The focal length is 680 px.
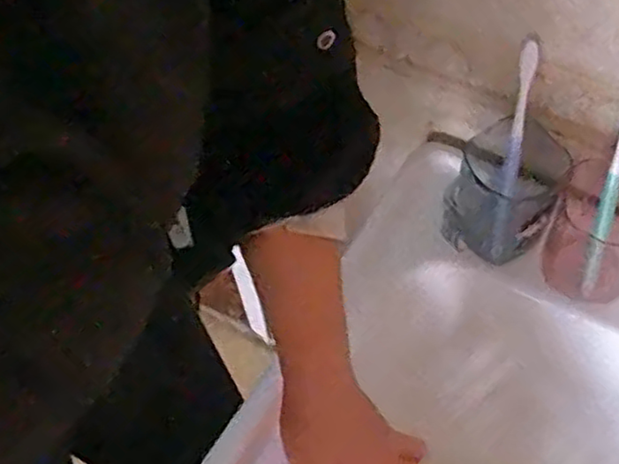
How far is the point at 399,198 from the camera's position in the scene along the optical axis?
572mm

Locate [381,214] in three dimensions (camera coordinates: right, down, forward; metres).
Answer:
(0.062, -0.015, 0.572)

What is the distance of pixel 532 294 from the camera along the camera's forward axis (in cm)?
56.1

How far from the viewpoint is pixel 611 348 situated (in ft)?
1.75

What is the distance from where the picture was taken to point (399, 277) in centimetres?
57.8

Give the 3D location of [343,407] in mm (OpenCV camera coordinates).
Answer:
(23, 112, 432)

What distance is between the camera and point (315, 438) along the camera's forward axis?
0.43 metres

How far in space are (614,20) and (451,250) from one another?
22.3cm

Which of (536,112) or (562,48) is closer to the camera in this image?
(562,48)

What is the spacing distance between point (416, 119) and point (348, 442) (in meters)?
0.33

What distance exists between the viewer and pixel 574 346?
0.55 metres

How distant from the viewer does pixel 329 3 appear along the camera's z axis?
0.34 meters

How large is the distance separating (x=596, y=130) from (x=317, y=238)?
28.5 cm

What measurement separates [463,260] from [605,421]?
0.18m

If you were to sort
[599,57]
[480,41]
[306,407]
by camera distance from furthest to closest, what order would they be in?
[480,41] → [599,57] → [306,407]

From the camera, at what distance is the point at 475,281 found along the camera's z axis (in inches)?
22.56

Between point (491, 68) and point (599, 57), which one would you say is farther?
point (491, 68)

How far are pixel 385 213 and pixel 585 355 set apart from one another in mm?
206

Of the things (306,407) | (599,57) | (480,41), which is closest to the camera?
(306,407)

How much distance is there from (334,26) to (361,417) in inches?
9.52

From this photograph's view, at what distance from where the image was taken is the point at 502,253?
22.29 inches

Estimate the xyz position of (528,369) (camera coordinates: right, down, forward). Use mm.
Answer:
(186, 117, 557)

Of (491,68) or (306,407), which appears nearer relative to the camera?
(306,407)
